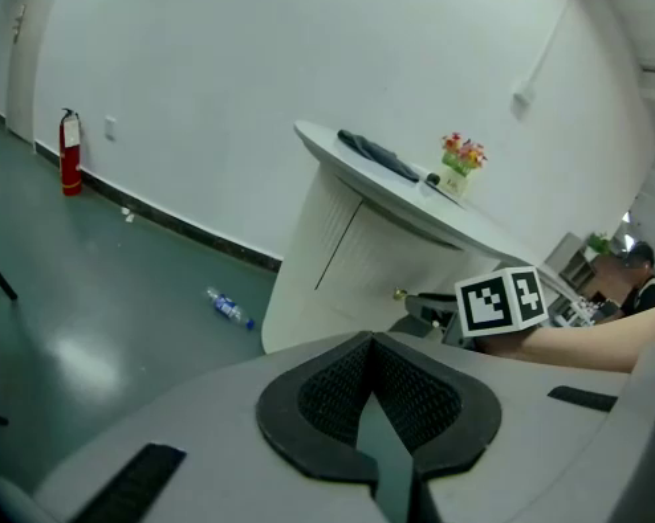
Estimate the distance from the camera to point (468, 291).
17.8 cm
i need the depth for point (280, 317)
59.6 cm
How far from the camera would you say point (192, 195) is?
84.8 cm
What is the depth value of point (267, 162)?
73.2 cm
Estimate the real-world distance between point (227, 171) and point (191, 352).
70.4 cm
Where along the depth axis is point (447, 213), counting from the camera?
24.3 cm
Would you say point (227, 171) sits under 40 cm away from the camera?
no
Point (191, 352) — depth?
65.4 cm
